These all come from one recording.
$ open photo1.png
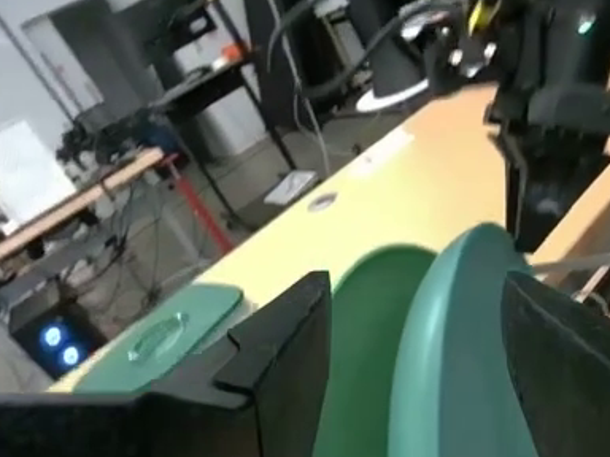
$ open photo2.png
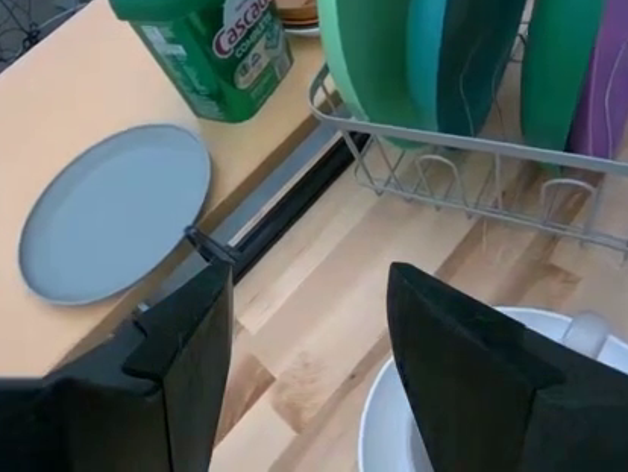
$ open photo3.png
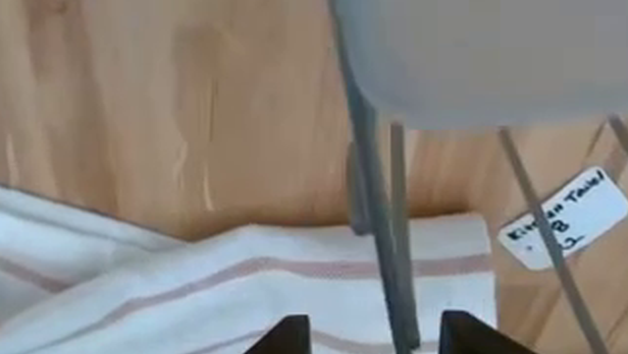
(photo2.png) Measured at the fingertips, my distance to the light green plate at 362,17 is 27 centimetres.
